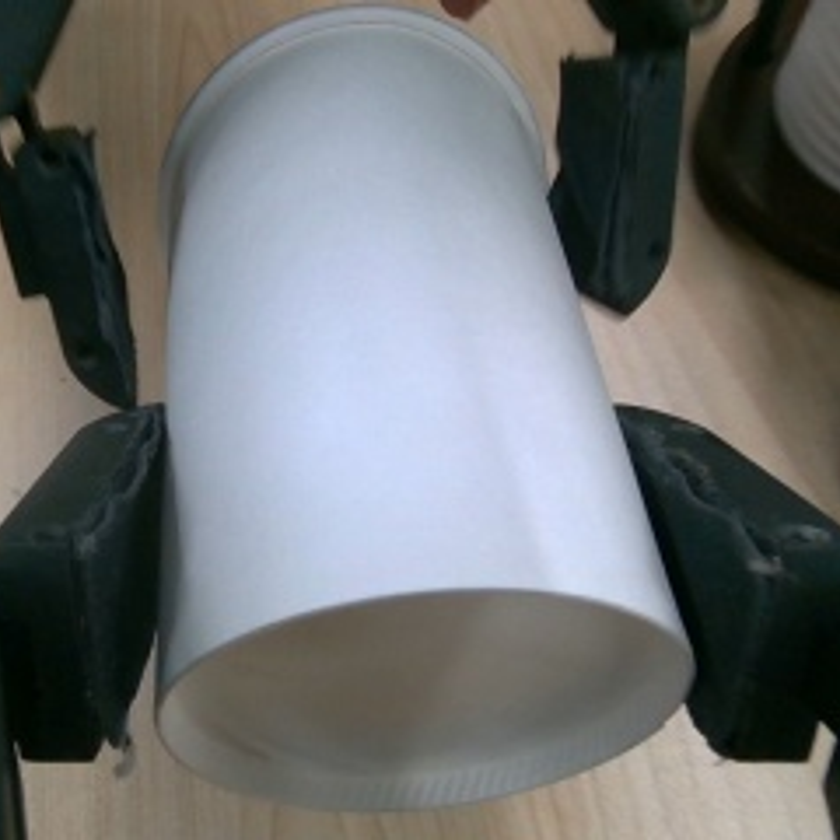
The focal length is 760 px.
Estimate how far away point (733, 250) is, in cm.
19.8
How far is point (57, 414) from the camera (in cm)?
20.8
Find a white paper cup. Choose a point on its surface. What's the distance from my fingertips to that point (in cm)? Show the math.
Where the fingertips would meet: at (384, 463), depth ≈ 11.2 cm
White paper cup: at (425, 652), depth ≈ 6.8 cm
Forward = object depth - fingertip depth = 6.8 - 11.2 = -4.4 cm
Right of the fingertips ≈ 0.0 cm
Down from the fingertips ≈ 1.4 cm
Straight-line distance = √(forward² + right² + down²) = √((-4.4)² + 0.0² + 1.4²) = 4.6 cm
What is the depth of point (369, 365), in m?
0.071
